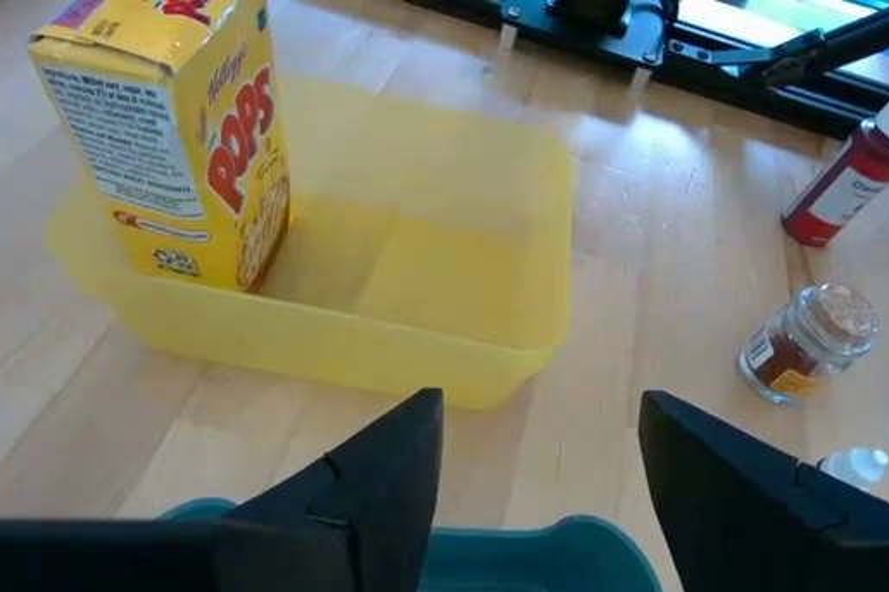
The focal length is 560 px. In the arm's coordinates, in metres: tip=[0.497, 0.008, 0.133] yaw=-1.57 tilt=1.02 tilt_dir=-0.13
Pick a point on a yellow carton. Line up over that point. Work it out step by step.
Yellow carton: at (156, 66)
Going straight down, the gripper lands at: (457, 551)
Error right in the picture ~ -0.106 m
Error up in the picture ~ 0.099 m
Picture right, in the arm's axes = (cos(yaw), sin(yaw)) = (cos(-1.57), sin(-1.57)) = (0.001, -1.000)
Picture up, in the arm's axes = (-sin(yaw), cos(yaw)) = (1.000, 0.001)
Move = error right * picture right + error up * picture up = -0.106 * (0.001, -1.000) + 0.099 * (1.000, 0.001) = (0.099, 0.106) m
Target = tip + move = (0.497, 0.008) + (0.099, 0.106) = (0.596, 0.114) m
Distance to move = sqrt(0.099**2 + 0.106**2) = 0.145 m
Lined up already (within 0.02 m)? 0.145 >= 0.02, so no
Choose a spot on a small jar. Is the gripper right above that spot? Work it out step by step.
Small jar: at (819, 333)
Going straight down, the gripper lands at: (457, 551)
Error right in the picture ~ 0.158 m
Error up in the picture ~ 0.096 m
Picture right, in the arm's axes = (cos(yaw), sin(yaw)) = (cos(-1.57), sin(-1.57)) = (0.001, -1.000)
Picture up, in the arm's axes = (-sin(yaw), cos(yaw)) = (1.000, 0.001)
Move = error right * picture right + error up * picture up = 0.158 * (0.001, -1.000) + 0.096 * (1.000, 0.001) = (0.096, -0.158) m
Target = tip + move = (0.497, 0.008) + (0.096, -0.158) = (0.593, -0.150) m
Distance to move = sqrt(0.096**2 + (-0.158)**2) = 0.185 m
Lined up (within 0.02 m)? 0.185 >= 0.02, so no
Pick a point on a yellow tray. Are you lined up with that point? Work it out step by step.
Yellow tray: at (411, 301)
Going straight down, the gripper lands at: (457, 551)
Error right in the picture ~ -0.024 m
Error up in the picture ~ 0.126 m
Picture right, in the arm's axes = (cos(yaw), sin(yaw)) = (cos(-1.57), sin(-1.57)) = (0.001, -1.000)
Picture up, in the arm's axes = (-sin(yaw), cos(yaw)) = (1.000, 0.001)
Move = error right * picture right + error up * picture up = -0.024 * (0.001, -1.000) + 0.126 * (1.000, 0.001) = (0.126, 0.024) m
Target = tip + move = (0.497, 0.008) + (0.126, 0.024) = (0.623, 0.032) m
Distance to move = sqrt(0.126**2 + 0.024**2) = 0.128 m
Lined up (within 0.02 m)? 0.128 >= 0.02, so no
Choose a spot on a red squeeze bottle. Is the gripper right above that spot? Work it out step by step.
Red squeeze bottle: at (881, 149)
Going straight down, the gripper lands at: (457, 551)
Error right in the picture ~ 0.219 m
Error up in the picture ~ 0.209 m
Picture right, in the arm's axes = (cos(yaw), sin(yaw)) = (cos(-1.57), sin(-1.57)) = (0.001, -1.000)
Picture up, in the arm's axes = (-sin(yaw), cos(yaw)) = (1.000, 0.001)
Move = error right * picture right + error up * picture up = 0.219 * (0.001, -1.000) + 0.209 * (1.000, 0.001) = (0.209, -0.219) m
Target = tip + move = (0.497, 0.008) + (0.209, -0.219) = (0.706, -0.211) m
Distance to move = sqrt(0.209**2 + (-0.219)**2) = 0.303 m
Lined up (within 0.02 m)? 0.303 >= 0.02, so no
